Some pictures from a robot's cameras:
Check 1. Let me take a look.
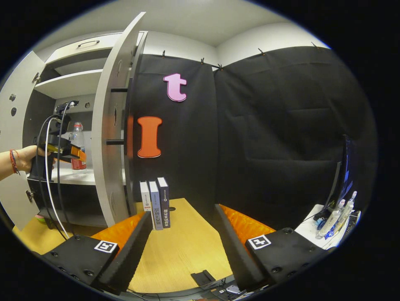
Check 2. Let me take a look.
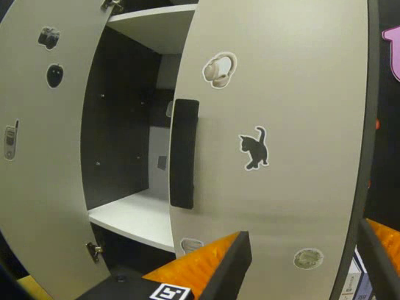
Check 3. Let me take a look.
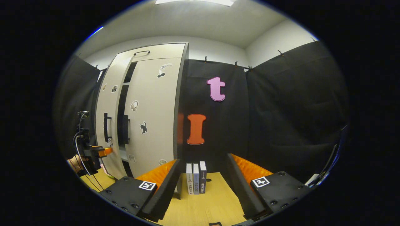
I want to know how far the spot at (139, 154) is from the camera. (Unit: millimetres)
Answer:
372 mm
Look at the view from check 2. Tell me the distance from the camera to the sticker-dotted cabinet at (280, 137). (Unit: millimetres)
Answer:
283 mm
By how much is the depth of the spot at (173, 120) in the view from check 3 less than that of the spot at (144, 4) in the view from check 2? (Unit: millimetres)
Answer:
115 mm
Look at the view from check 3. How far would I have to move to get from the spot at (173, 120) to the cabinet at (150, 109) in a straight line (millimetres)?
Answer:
122 mm
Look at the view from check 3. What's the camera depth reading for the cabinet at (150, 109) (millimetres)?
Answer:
397 mm
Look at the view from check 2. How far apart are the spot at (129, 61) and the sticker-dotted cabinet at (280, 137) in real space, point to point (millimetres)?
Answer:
487 mm
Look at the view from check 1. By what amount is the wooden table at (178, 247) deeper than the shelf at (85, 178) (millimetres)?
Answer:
76 mm
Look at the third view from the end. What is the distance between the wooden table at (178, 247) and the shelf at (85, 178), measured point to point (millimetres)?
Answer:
513 mm
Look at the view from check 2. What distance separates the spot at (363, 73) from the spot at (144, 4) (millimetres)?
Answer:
581 mm
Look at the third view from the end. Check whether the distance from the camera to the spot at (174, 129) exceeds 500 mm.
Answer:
yes
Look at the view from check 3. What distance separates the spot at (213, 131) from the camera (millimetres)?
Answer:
1011 mm
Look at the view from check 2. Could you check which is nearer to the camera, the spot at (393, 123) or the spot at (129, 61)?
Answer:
the spot at (129, 61)
